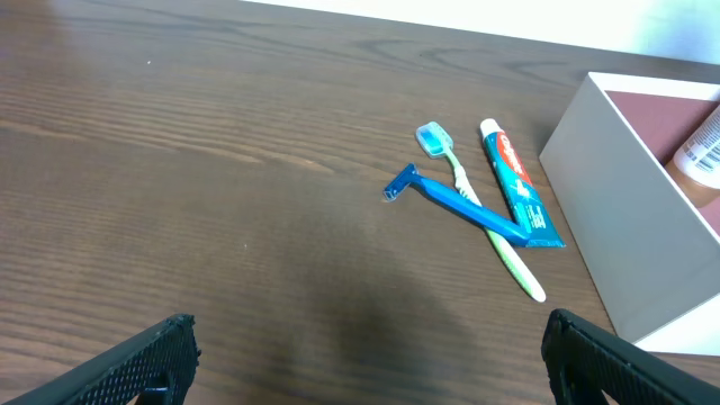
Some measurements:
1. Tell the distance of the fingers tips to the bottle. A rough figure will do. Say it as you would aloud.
thirty-six centimetres
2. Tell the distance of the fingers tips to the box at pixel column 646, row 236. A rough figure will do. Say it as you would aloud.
twenty-one centimetres
